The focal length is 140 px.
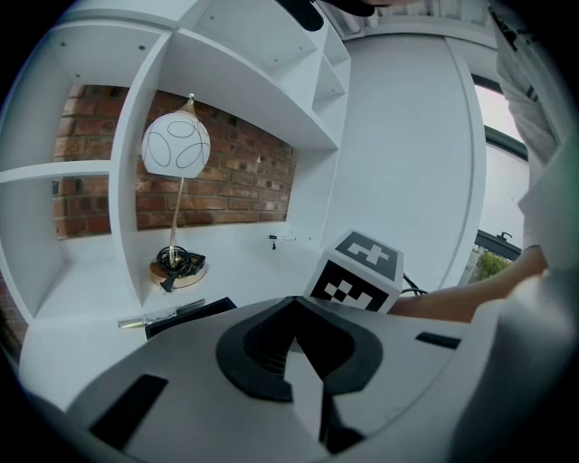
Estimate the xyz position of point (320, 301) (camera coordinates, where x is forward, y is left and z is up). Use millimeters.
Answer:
(98, -22, -57)

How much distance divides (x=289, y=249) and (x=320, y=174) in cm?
39.5

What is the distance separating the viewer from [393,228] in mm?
488

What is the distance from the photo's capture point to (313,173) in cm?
67.3

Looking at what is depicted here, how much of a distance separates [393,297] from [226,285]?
0.335 meters

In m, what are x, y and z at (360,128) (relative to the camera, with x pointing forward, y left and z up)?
(0.511, -0.317, 0.462)

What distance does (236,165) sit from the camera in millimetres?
539

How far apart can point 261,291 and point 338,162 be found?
2.049 ft

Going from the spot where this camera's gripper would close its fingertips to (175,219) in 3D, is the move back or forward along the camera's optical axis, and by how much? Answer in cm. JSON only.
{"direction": "forward", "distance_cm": 15.6}

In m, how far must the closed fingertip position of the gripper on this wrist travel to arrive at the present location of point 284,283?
0.271

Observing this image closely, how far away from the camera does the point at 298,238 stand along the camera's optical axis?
2.527 ft

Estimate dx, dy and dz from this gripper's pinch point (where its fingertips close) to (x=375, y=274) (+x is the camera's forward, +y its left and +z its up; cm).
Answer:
(-2.6, -5.0, 2.2)

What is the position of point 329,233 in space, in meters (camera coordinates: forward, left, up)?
(0.660, -0.187, -0.025)

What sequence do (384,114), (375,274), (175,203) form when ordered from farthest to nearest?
(384,114), (175,203), (375,274)

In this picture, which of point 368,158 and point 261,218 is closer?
point 368,158

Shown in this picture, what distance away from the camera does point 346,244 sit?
0.113m

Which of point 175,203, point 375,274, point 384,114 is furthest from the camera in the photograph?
point 384,114

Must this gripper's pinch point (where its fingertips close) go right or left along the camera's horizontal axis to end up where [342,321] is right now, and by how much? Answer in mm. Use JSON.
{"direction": "right", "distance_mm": 19}

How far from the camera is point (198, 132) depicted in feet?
0.578

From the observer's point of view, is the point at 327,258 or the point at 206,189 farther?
the point at 206,189

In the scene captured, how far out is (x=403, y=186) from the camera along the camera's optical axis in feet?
1.477

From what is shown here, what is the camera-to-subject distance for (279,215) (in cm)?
84.9

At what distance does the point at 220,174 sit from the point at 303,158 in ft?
1.441

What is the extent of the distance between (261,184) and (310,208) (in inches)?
11.27

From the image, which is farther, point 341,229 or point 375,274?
point 341,229

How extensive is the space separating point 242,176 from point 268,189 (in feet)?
0.553

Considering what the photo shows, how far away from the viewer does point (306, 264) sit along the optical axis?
1.630 ft
